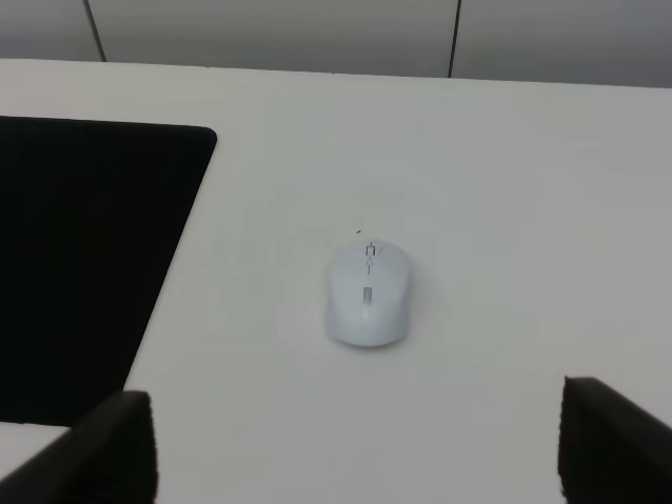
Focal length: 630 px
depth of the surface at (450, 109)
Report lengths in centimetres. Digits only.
62.2
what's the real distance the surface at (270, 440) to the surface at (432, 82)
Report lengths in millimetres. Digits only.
414
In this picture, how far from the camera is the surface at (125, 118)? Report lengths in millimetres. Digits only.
635
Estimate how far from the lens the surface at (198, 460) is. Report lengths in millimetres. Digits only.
390
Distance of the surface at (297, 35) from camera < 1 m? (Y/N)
Y
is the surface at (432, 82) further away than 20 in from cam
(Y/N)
Y
